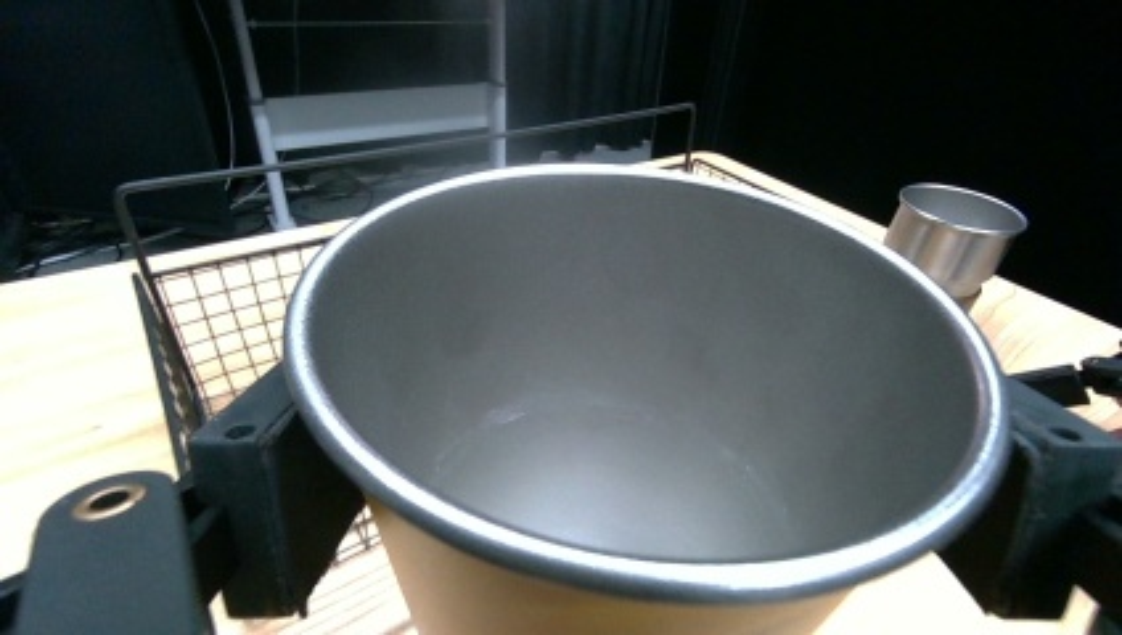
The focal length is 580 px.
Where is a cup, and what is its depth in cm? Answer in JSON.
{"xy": [956, 228], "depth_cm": 36.1}
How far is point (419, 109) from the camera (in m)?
1.811
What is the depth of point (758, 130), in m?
1.502
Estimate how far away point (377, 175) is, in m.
2.153
